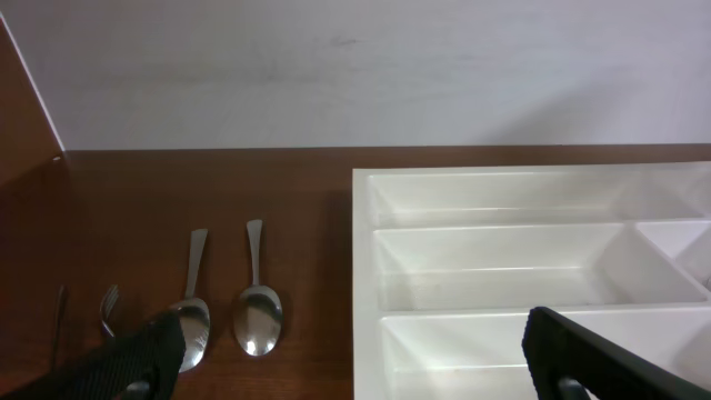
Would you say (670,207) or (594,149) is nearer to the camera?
(670,207)

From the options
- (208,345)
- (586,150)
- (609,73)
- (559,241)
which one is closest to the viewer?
(208,345)

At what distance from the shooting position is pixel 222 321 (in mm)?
312

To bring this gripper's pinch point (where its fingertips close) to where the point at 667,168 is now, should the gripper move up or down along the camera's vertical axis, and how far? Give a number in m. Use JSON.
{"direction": "up", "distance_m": 0.073}

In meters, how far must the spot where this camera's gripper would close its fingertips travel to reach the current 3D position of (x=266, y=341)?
0.216

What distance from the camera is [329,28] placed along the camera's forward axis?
54.0 centimetres

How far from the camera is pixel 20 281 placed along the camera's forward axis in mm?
361

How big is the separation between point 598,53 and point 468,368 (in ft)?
1.726

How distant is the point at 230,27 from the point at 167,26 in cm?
9.7

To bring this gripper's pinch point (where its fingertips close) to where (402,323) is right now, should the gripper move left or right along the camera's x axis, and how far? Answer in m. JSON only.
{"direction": "right", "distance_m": 0.033}

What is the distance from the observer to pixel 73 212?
1.544 ft

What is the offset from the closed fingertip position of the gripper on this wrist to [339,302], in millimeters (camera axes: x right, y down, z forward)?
(-16, 59, 234)

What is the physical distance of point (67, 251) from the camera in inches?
15.82

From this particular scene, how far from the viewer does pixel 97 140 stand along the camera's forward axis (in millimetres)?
637

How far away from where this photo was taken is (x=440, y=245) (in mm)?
345

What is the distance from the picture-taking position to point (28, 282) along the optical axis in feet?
1.178

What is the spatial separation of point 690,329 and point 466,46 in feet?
1.455

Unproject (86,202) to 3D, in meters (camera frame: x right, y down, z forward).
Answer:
(-0.374, 0.002, 0.492)

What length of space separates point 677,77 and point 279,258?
65.5cm

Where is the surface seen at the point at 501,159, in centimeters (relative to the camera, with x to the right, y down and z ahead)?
(23.1, -6.7, 57.6)

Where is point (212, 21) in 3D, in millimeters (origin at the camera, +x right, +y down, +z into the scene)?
(-218, -270, 539)

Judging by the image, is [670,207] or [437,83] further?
[437,83]

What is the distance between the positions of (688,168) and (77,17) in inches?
33.82

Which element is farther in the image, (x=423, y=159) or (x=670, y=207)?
(x=423, y=159)

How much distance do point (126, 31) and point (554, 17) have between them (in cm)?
64.5

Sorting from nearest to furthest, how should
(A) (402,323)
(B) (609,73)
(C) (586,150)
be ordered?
1. (A) (402,323)
2. (B) (609,73)
3. (C) (586,150)

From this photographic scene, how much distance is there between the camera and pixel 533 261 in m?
0.355
